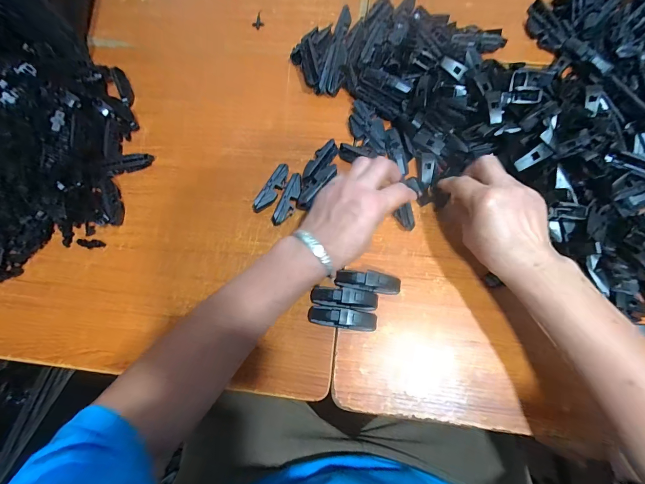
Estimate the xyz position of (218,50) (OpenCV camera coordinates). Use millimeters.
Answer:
(-173, -319, 537)

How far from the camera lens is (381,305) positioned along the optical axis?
37.3 centimetres

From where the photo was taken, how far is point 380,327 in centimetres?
36.6

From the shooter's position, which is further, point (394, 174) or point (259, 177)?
point (259, 177)

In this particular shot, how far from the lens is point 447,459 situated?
0.389 m

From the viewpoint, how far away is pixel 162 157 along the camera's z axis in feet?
1.523

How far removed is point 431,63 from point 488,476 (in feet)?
1.731

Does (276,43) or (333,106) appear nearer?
(333,106)

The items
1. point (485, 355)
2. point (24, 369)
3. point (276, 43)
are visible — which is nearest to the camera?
point (485, 355)

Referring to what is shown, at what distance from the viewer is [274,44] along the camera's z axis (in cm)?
54.1

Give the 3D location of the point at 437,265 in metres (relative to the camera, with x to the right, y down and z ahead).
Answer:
(0.140, 0.028, 0.392)

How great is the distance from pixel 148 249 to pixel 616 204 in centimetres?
57.5

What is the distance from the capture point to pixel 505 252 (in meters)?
0.302

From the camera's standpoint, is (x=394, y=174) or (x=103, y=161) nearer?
(x=394, y=174)

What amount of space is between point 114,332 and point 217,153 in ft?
0.874

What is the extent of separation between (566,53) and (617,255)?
1.012 feet

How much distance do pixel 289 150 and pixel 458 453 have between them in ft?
1.474

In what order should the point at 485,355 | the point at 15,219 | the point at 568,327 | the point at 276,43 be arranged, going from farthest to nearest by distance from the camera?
1. the point at 276,43
2. the point at 15,219
3. the point at 485,355
4. the point at 568,327

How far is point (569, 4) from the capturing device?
20.29 inches

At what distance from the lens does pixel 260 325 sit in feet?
1.006

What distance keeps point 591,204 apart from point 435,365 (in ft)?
0.844

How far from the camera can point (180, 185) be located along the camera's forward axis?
1.427ft

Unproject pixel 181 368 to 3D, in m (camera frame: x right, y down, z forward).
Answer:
(-0.116, 0.104, 0.265)
